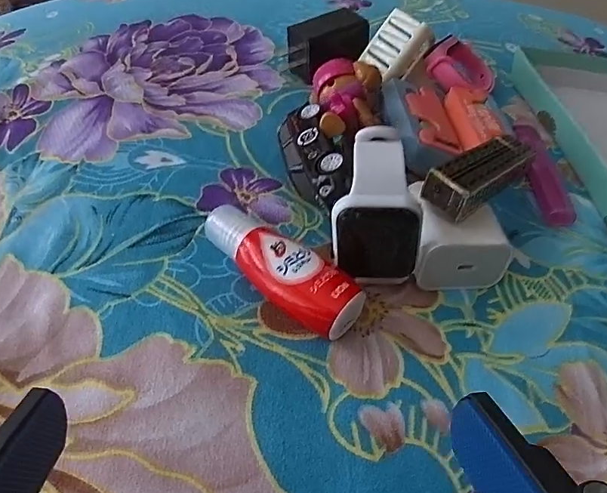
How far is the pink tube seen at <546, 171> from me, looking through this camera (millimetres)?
Approximately 241 millimetres.
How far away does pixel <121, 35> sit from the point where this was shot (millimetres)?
Looks like 360 millimetres.
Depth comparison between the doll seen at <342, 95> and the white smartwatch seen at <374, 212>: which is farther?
I'd go with the doll.
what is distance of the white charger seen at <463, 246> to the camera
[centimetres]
Its depth is about 17.9 centimetres.
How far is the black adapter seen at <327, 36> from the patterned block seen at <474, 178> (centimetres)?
Best guess: 15.6 centimetres.
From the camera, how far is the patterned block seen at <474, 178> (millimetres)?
That's 185 millimetres.
